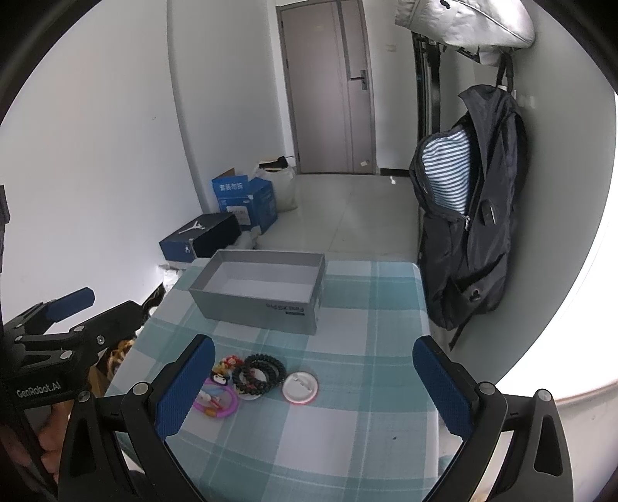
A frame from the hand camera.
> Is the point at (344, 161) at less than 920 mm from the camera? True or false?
false
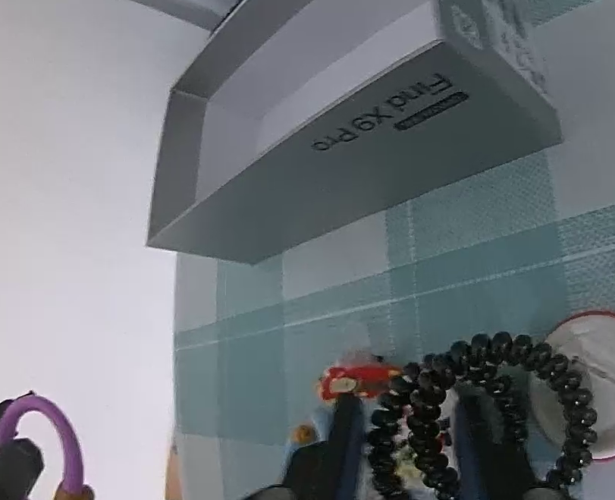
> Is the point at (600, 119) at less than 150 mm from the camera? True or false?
true
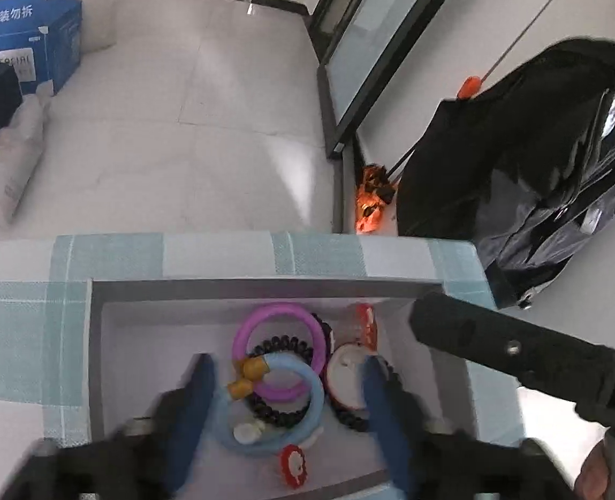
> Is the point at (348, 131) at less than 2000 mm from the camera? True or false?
true
